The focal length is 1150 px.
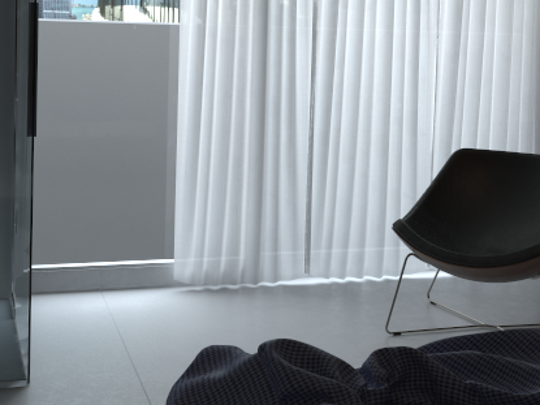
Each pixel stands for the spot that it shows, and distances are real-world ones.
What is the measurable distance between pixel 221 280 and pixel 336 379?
126 inches

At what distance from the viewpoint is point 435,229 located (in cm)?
480

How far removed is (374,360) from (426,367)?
10 centimetres

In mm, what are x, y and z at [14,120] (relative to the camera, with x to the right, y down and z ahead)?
(-821, -272, 3863)

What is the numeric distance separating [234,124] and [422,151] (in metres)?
0.92

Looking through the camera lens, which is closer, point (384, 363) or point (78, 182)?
point (384, 363)

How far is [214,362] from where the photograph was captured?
7.80ft

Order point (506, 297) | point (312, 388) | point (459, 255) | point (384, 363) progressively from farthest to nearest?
point (506, 297), point (459, 255), point (384, 363), point (312, 388)

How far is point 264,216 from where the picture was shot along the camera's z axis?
17.5 feet

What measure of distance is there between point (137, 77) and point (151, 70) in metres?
0.07

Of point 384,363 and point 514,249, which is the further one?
point 514,249

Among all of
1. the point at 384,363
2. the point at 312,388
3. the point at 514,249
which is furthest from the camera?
the point at 514,249

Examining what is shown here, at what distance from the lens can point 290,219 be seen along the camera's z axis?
17.5ft

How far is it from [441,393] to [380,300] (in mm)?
2937

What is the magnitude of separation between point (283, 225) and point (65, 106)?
3.63 feet

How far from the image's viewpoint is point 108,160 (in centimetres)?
523

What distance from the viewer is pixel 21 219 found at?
393 cm

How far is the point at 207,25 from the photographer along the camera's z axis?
5.13 meters

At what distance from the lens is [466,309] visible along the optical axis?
197 inches

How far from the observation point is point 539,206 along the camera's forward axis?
4.84m

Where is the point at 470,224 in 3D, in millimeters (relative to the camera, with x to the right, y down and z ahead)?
(853, 98, 4878)

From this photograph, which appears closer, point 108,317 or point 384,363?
point 384,363

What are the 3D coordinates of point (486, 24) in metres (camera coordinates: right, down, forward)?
(1.04, -0.86, 5.44)
